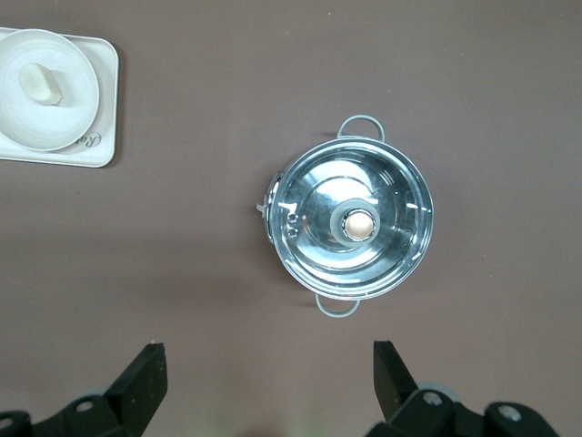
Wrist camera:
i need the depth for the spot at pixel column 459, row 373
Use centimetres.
Roughly 68.5 centimetres.
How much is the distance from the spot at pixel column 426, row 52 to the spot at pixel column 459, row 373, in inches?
Roughly 24.0 inches.
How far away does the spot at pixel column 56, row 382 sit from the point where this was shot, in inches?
Roughly 26.2 inches.
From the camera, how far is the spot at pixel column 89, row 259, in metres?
Roughly 0.646 metres.
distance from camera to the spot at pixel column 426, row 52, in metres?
Roughly 0.625 metres.
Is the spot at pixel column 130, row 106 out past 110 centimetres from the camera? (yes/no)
No.
